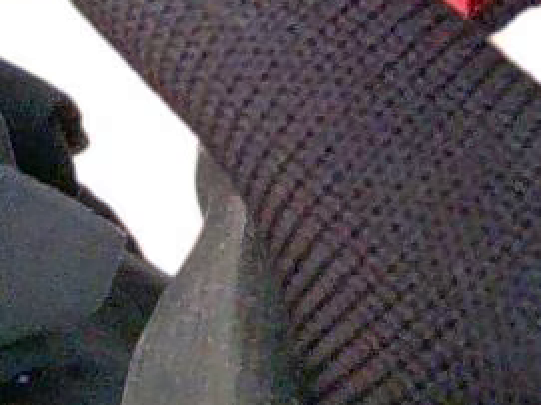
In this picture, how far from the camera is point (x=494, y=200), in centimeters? around 5.4cm
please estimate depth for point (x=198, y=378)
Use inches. around 2.5in
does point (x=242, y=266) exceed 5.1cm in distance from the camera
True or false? true
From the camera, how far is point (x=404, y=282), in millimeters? around 54mm
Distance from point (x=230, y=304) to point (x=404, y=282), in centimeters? around 1.6cm
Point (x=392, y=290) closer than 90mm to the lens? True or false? true
